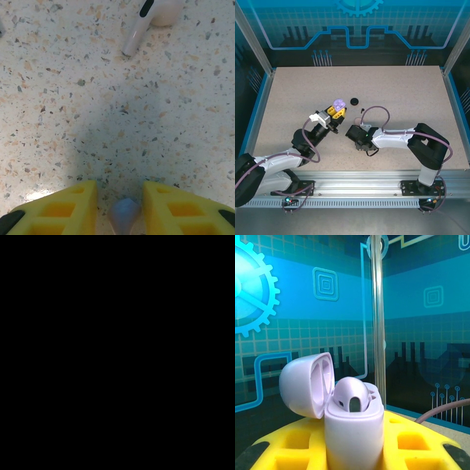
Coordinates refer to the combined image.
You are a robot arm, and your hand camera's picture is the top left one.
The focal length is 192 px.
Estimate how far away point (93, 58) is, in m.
0.09
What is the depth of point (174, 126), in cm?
9.0
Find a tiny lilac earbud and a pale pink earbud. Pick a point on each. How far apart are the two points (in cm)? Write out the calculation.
Tiny lilac earbud: pixel (125, 215), depth ≈ 8.7 cm
Pale pink earbud: pixel (165, 12), depth ≈ 7.9 cm
Gap across the image ≈ 9.0 cm
Depth gap = 8.7 − 7.9 = 0.8 cm
Distance = √(gap across the image² + depth gap²) = √(9.0² + 0.8²) = 9.0 cm
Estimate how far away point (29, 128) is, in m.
0.09
